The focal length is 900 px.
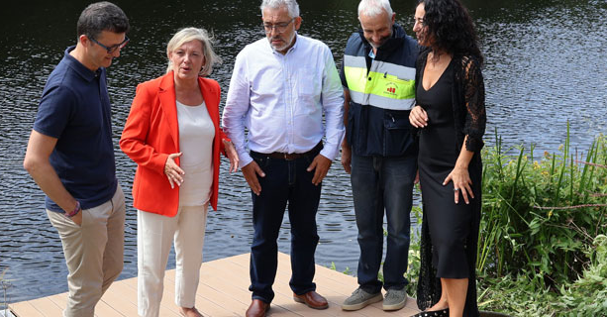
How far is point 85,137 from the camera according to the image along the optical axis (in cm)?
355

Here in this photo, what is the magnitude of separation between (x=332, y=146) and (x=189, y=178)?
0.71m

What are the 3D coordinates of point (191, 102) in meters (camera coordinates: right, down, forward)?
(-0.50, -0.25, 4.07)

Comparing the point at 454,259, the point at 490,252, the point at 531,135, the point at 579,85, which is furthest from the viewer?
the point at 579,85

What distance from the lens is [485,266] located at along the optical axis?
5.64 m

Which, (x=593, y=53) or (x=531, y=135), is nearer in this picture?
(x=531, y=135)

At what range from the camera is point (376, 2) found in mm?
4155

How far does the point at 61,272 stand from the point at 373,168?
11.8 feet

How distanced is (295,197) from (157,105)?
835mm

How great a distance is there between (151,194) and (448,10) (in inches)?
60.6

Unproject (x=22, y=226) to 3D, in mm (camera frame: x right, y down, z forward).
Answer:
(-2445, 590, 7876)

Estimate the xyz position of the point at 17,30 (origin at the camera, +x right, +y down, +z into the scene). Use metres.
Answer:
(-5.05, -2.26, 15.97)

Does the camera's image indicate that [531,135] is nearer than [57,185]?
No

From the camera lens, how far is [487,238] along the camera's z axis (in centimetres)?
554

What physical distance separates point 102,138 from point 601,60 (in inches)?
462

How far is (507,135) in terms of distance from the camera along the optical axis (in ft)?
33.2

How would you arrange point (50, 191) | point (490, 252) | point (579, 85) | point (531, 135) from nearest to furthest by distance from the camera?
point (50, 191)
point (490, 252)
point (531, 135)
point (579, 85)

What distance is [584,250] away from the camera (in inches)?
210

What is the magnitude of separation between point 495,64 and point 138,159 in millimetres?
10326

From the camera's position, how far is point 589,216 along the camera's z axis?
18.0 ft

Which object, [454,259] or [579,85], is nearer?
[454,259]

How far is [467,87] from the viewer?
12.7 feet

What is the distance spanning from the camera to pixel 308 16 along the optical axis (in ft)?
55.5
